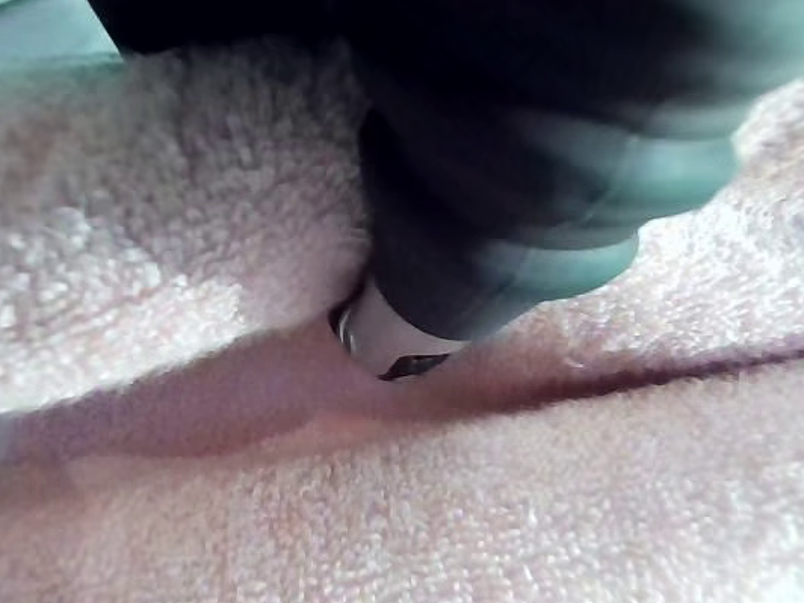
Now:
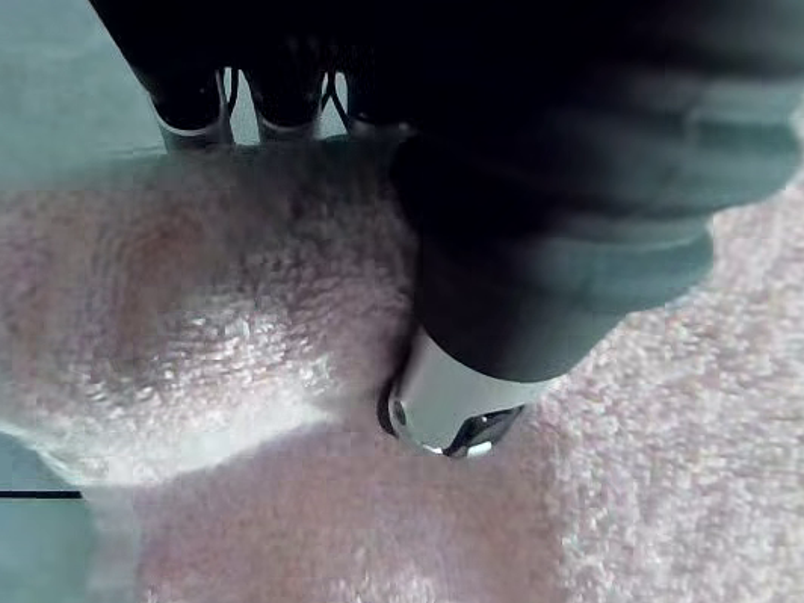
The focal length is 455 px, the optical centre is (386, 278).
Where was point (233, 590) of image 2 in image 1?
out of view
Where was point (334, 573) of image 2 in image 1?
out of view
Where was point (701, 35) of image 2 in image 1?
on the gripper
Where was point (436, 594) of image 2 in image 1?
out of view
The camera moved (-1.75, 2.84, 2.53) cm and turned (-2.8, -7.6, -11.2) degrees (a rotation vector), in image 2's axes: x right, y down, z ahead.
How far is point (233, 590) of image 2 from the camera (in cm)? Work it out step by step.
In image 1: out of view, so can't triangulate
Estimated depth: about 12.8 cm
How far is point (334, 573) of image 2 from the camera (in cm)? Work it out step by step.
In image 1: out of view, so can't triangulate
Estimated depth: about 12.6 cm
